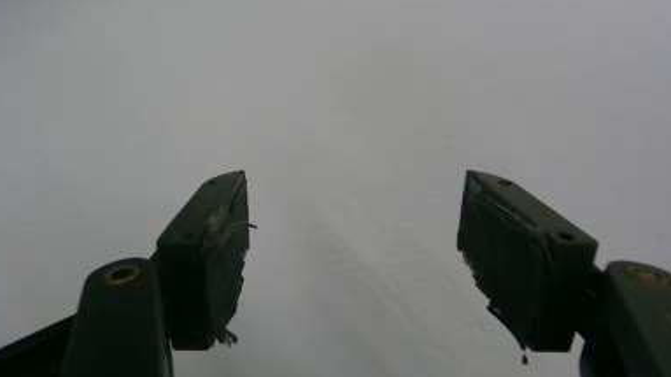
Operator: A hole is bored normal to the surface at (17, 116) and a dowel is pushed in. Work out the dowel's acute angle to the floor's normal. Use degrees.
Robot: 0
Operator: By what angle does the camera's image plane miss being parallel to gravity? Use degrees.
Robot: 69
